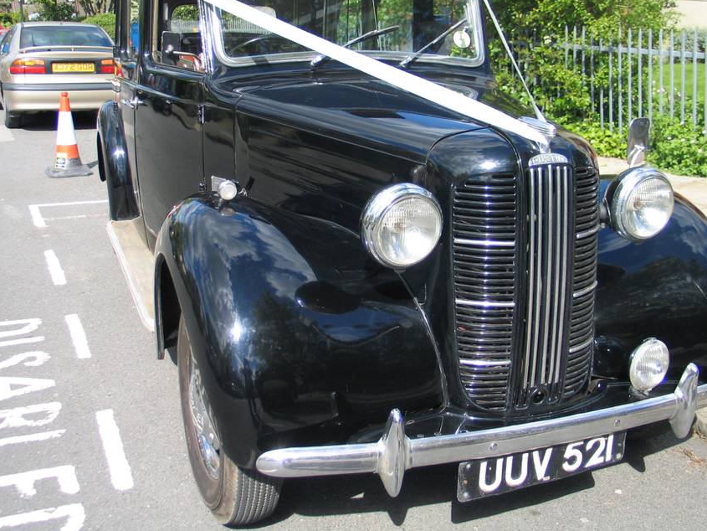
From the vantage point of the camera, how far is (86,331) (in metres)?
4.70

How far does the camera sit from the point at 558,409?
273cm

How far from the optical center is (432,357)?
261 cm

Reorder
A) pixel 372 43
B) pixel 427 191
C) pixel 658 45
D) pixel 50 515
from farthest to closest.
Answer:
pixel 658 45 → pixel 372 43 → pixel 50 515 → pixel 427 191

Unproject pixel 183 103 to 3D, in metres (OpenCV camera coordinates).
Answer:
(-0.85, -0.81, 3.91)

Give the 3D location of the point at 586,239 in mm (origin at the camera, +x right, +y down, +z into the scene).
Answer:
(817, -92, 2736)

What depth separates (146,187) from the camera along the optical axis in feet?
15.9

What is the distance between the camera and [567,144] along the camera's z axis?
2.66 m

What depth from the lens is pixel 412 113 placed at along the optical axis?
295 cm

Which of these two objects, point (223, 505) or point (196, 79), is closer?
point (223, 505)

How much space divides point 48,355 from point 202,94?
1780 mm

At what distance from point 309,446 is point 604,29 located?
7160 mm

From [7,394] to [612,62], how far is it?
6901mm

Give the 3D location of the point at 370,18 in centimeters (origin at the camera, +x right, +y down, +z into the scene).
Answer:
(8, -117, 371)

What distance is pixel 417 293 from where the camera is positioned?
8.89 feet

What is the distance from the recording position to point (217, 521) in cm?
290

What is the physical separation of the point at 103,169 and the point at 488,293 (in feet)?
15.3

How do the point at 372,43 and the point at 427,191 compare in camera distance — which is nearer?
the point at 427,191

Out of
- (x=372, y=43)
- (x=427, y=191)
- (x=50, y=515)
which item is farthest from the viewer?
(x=372, y=43)

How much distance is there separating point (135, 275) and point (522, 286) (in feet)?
8.29

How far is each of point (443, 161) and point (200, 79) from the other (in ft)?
5.27

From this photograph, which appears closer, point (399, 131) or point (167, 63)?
point (399, 131)

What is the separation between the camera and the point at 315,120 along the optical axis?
3045mm
